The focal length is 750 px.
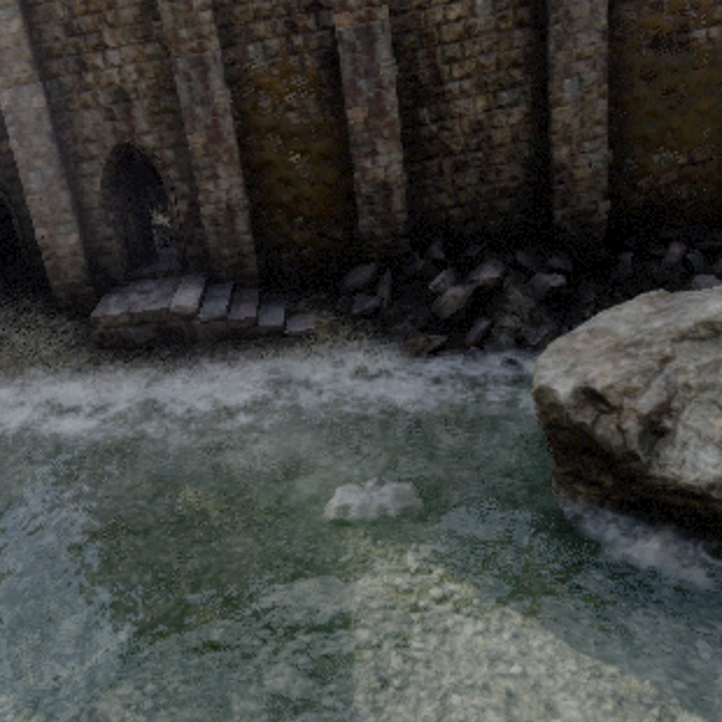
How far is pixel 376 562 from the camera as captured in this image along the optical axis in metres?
13.6

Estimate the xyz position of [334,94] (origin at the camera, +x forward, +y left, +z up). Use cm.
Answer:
(1928, 75, 703)

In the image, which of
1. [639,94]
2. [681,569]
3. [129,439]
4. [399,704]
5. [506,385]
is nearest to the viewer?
[399,704]

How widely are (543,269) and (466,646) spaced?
11.1 metres

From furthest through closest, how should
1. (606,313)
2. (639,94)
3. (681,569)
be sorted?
(639,94) → (606,313) → (681,569)

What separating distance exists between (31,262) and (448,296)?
1262cm

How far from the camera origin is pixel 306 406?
58.1 ft

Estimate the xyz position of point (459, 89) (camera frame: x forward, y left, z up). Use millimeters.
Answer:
(19495, -2427, 7022)

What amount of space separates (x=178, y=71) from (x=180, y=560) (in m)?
12.2

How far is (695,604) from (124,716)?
8557 millimetres

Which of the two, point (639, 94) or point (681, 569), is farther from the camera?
point (639, 94)

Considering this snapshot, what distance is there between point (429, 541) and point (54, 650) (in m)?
6.66

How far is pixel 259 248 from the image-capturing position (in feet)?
68.9

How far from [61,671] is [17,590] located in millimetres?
2263

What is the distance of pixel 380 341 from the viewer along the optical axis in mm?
19522

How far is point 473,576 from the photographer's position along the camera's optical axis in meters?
13.3

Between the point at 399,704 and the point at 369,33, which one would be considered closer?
the point at 399,704

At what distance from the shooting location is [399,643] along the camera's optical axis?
12.1 meters

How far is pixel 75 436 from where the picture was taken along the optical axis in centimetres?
1702

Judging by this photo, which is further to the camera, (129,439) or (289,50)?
(289,50)

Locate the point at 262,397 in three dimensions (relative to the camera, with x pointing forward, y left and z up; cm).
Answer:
(1799, 246, -83)

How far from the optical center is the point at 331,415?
17.4 metres

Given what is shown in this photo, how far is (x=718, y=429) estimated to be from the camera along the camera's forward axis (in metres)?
13.1
